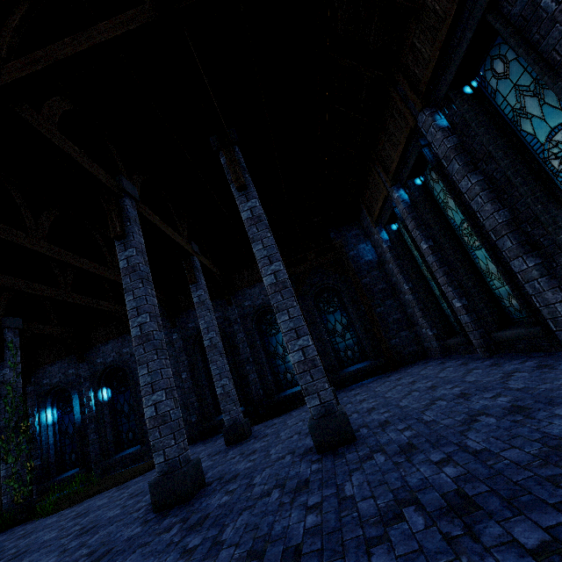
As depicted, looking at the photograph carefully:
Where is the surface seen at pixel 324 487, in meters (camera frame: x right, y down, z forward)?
(0.54, 2.57, 3.49)

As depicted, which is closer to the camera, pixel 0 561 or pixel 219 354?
pixel 0 561

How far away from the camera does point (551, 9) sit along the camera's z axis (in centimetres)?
345

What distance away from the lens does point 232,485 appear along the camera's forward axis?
489cm

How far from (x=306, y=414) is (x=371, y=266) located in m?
7.47

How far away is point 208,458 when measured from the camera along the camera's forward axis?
26.0 ft

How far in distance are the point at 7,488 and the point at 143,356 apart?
8592mm

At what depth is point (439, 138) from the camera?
6.21 metres

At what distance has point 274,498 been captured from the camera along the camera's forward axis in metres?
3.72

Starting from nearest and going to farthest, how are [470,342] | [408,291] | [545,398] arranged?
[545,398] → [470,342] → [408,291]

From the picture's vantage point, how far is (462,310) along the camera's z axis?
26.1 feet

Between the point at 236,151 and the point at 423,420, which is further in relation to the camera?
the point at 236,151

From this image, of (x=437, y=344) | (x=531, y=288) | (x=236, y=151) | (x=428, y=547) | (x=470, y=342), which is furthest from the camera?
(x=437, y=344)

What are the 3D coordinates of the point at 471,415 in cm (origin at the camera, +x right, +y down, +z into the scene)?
(272, 192, 401)

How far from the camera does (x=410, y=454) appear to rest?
3520 millimetres

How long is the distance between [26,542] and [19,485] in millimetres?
4564

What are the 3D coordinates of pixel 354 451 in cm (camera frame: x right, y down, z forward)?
(113, 262, 432)

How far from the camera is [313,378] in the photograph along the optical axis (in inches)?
203

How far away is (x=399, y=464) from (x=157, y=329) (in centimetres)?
505

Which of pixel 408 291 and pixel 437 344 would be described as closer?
pixel 437 344

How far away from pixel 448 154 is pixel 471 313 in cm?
439

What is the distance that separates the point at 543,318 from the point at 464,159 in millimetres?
3613

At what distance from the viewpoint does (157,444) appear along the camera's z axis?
5246 mm
